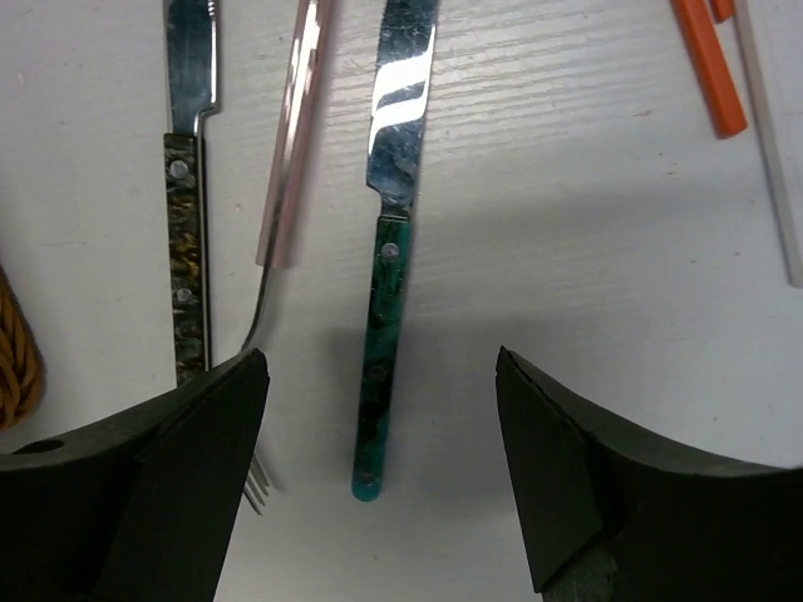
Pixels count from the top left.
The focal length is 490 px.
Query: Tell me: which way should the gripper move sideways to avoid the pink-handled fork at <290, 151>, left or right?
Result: right
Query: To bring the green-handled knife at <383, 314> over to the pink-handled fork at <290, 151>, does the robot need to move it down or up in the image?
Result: up
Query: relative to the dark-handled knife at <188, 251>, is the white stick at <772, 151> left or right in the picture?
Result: right
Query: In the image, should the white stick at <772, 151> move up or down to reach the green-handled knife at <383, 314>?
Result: down
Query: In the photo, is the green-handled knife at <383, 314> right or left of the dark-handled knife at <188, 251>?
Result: right
